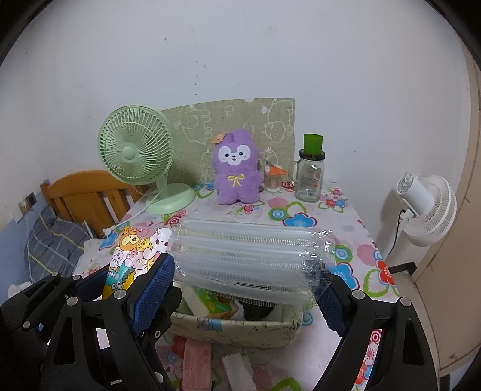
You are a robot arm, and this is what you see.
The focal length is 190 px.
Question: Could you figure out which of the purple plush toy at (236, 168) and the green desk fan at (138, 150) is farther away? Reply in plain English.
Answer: Of the purple plush toy at (236, 168) and the green desk fan at (138, 150), the more distant from the viewpoint is the purple plush toy.

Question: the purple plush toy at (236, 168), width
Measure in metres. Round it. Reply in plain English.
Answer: The breadth of the purple plush toy at (236, 168) is about 0.13 metres.

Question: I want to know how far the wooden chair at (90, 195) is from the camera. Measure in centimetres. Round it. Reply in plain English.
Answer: In camera coordinates, the wooden chair at (90, 195) has a depth of 70 centimetres.

